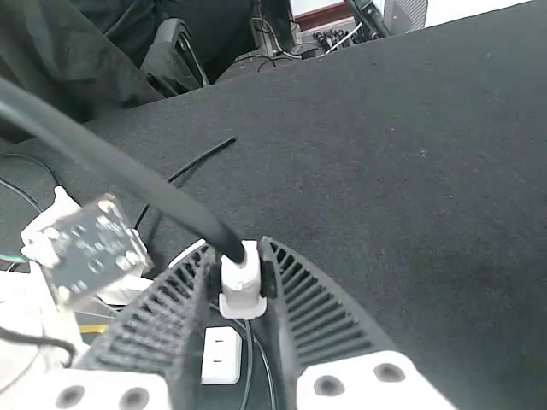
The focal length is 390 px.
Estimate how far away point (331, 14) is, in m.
1.506
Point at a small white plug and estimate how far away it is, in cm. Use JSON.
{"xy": [240, 289], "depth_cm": 11.9}
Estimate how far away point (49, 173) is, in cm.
39.4
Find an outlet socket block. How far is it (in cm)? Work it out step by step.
Location: (220, 354)
Edge pixels: (220, 384), (224, 327)
Span in the image = √((224 − 220)² + (384 − 327)²) = 57 px
Real span ≈ 3.2 cm
Depth = focal length × real span / span in the image = 390 × 3.2 / 57 = 21.9 cm
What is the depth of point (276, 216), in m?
0.296
